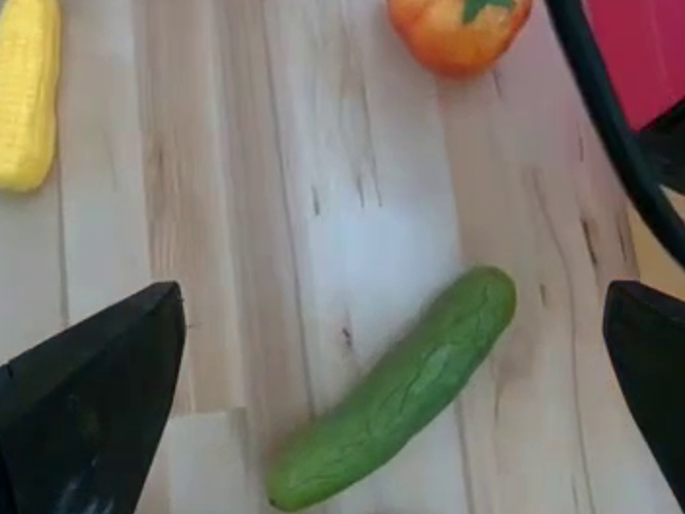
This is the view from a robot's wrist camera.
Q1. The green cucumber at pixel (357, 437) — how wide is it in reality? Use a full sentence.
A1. The span of the green cucumber at pixel (357, 437) from edge to edge is 36 mm.

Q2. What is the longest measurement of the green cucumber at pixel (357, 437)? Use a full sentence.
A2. The length of the green cucumber at pixel (357, 437) is about 161 mm.

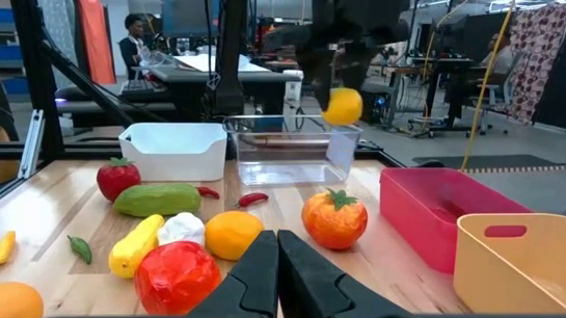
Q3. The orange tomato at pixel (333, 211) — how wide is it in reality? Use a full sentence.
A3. The span of the orange tomato at pixel (333, 211) from edge to edge is 74 mm.

